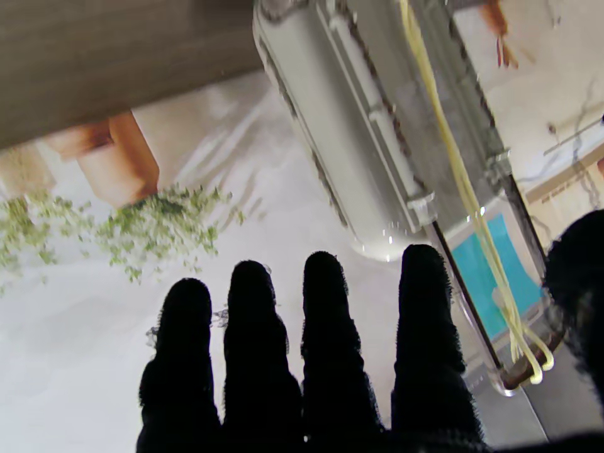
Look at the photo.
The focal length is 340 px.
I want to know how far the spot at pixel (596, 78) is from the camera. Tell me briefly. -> 0.715 m or so.
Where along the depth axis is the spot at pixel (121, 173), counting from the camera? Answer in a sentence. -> The depth is 0.461 m.
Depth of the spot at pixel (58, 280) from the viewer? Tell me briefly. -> Maybe 0.436 m.
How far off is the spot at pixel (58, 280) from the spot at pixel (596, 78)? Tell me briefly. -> Looks like 1.046 m.
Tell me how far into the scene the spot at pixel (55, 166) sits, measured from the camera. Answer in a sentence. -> It's 0.442 m away.
